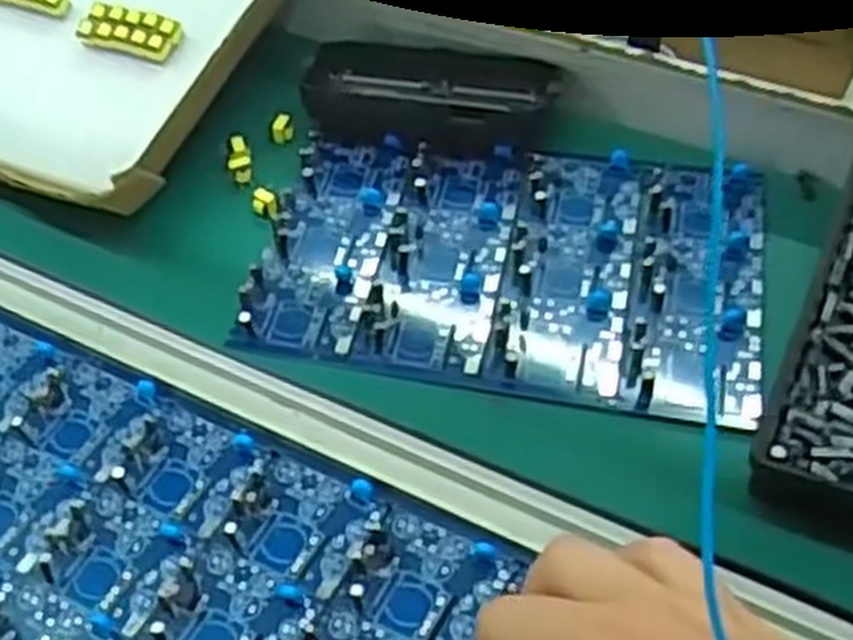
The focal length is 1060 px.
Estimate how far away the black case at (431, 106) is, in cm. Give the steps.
Edges: (300, 86), (549, 113)
Actual size ≈ 11.3 cm
Size in pixels = √((549 - 300)² + (113 - 86)²) = 250 px
Depth = focal length × actual size / size in pixels = 1060 × 11.3 / 250 = 47.9 cm
